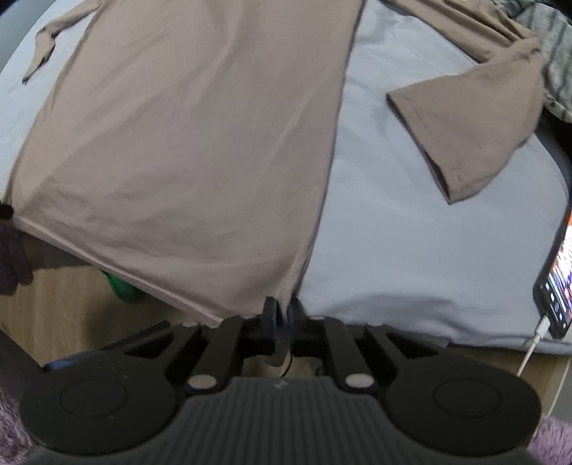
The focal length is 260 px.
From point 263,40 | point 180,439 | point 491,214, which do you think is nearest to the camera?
point 180,439

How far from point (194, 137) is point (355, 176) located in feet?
0.384

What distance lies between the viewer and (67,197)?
0.184m

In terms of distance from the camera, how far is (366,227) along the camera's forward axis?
162mm

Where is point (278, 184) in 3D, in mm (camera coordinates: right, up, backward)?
(-2, 37, -169)

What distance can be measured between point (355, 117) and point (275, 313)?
0.460 feet

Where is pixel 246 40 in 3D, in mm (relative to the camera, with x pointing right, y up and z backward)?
(-32, 177, -186)

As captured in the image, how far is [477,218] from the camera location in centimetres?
15.3

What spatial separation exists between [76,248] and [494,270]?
0.332 m

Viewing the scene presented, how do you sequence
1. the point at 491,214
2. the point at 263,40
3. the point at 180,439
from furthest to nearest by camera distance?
the point at 263,40 → the point at 491,214 → the point at 180,439

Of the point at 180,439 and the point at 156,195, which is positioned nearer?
the point at 180,439

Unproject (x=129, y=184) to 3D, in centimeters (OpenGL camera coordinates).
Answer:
(-11.7, 4.4, -17.8)

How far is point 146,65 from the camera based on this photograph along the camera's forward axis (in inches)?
7.70

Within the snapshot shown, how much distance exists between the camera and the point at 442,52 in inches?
6.58

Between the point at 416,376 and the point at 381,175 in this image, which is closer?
the point at 416,376

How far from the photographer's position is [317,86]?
17.4 cm

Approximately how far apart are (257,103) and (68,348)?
1.017 m

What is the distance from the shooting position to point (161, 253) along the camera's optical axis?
0.574 ft

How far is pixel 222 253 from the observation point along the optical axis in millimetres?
170

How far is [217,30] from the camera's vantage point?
19.1cm

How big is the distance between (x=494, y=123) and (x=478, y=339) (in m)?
0.166

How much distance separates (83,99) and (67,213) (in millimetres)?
136
